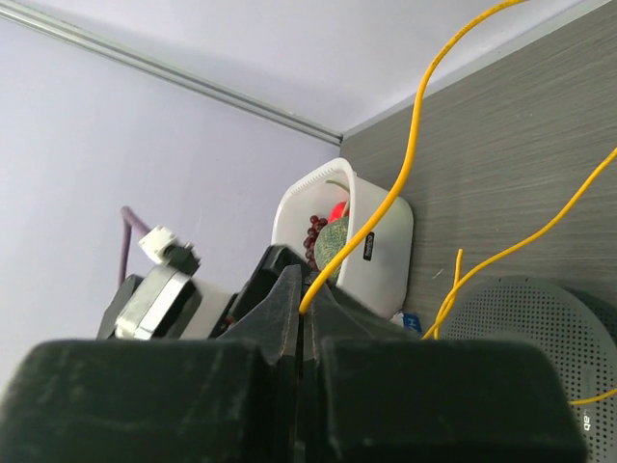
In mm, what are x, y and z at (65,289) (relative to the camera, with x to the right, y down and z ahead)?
(-516, 124, 788)

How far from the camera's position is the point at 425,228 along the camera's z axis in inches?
24.17

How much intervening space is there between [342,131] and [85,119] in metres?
0.618

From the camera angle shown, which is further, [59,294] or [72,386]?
[59,294]

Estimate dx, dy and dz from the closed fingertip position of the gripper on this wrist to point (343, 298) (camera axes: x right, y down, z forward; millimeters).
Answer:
(26, 29, 115)

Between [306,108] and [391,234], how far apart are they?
486 millimetres

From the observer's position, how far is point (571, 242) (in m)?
0.398

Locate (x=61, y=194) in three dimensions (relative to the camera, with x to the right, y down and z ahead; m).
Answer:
(-0.525, -0.078, 0.790)

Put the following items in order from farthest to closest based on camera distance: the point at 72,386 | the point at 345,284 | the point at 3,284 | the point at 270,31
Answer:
the point at 3,284 → the point at 270,31 → the point at 345,284 → the point at 72,386

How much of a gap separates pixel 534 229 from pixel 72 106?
0.895 meters

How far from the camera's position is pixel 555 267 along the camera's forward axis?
0.406 meters

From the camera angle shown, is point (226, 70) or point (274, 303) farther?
point (226, 70)

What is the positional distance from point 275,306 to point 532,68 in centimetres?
55.6

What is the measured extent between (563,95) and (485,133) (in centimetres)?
11.2

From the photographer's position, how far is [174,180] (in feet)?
2.909

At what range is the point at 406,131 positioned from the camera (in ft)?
2.433

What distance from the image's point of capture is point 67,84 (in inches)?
31.48

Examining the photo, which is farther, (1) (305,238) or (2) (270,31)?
(1) (305,238)

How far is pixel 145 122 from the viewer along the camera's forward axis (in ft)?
2.832

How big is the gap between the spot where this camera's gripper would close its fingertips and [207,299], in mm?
134

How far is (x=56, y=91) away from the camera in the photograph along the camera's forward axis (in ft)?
2.594

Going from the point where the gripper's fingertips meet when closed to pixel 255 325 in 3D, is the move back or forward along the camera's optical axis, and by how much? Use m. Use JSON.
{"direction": "back", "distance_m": 0.061}

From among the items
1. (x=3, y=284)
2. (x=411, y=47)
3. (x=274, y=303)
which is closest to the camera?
(x=274, y=303)

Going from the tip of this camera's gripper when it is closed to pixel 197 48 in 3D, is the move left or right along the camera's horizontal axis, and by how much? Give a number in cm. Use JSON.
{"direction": "left", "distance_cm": 23.2}

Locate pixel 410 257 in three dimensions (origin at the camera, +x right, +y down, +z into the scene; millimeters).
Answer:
(166, 43, 627)

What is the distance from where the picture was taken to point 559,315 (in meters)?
0.326

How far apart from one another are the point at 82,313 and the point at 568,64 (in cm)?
95.2
